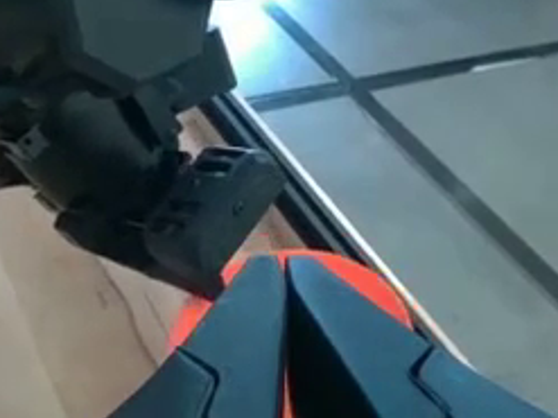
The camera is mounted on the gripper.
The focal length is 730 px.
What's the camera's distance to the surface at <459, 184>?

203.0 cm.

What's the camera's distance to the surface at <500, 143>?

221.0 cm.

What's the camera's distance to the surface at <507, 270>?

182.1 cm.

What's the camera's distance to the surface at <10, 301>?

40.9 cm.

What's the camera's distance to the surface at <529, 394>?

156.0 cm.

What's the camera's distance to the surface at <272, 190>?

29.5 cm.

